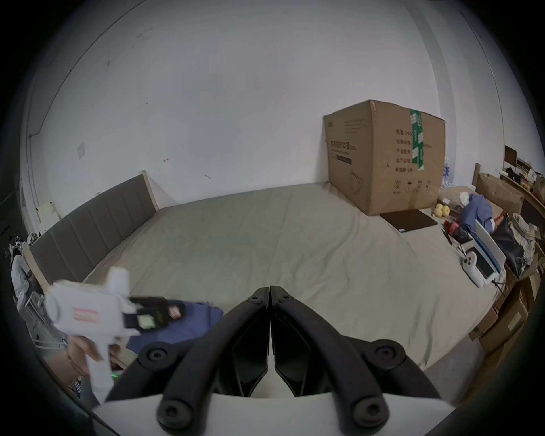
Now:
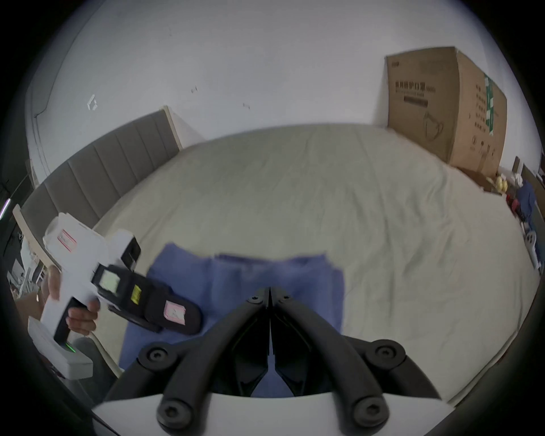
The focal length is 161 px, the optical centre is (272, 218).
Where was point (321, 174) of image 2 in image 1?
[240, 249]
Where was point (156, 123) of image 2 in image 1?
[136, 187]
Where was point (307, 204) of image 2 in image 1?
[223, 274]
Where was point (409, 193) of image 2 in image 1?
[296, 260]
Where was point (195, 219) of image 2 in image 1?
[164, 280]
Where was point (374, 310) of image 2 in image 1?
hidden
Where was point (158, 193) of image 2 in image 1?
[141, 256]
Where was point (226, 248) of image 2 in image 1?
[179, 297]
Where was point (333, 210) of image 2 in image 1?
[235, 278]
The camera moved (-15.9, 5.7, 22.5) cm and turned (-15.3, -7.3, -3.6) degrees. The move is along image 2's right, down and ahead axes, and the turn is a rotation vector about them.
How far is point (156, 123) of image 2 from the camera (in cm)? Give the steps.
Same point in image 1: (136, 187)
Lens distortion: too large to triangulate
Depth by eye ~ 77.4 cm
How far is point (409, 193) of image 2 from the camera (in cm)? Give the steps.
Same point in image 1: (296, 260)
Lens distortion: too large to triangulate
Depth by eye ~ 26.1 cm
